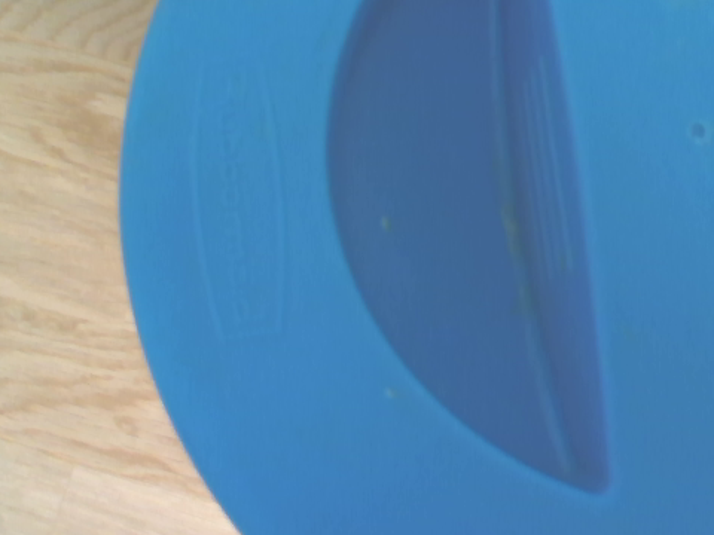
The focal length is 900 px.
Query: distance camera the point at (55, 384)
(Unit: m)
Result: About 0.344m.
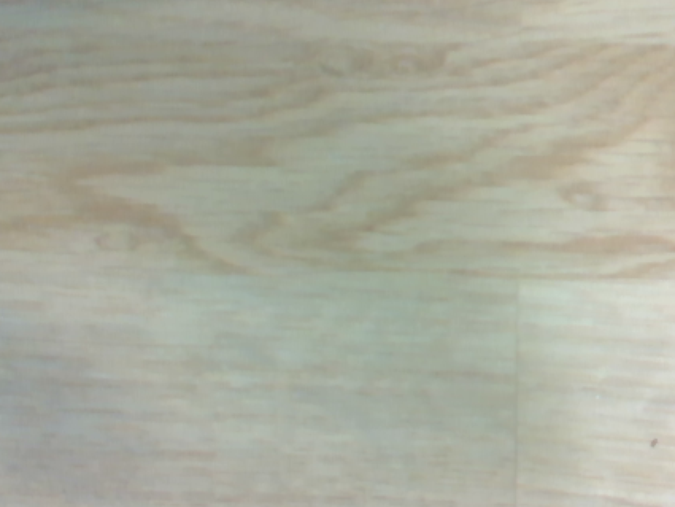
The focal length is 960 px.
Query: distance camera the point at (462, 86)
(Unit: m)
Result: About 0.210m.
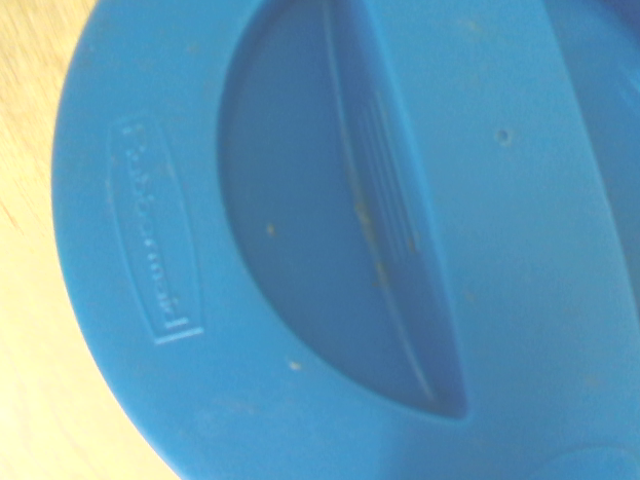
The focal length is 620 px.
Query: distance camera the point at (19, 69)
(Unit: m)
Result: About 0.288m.
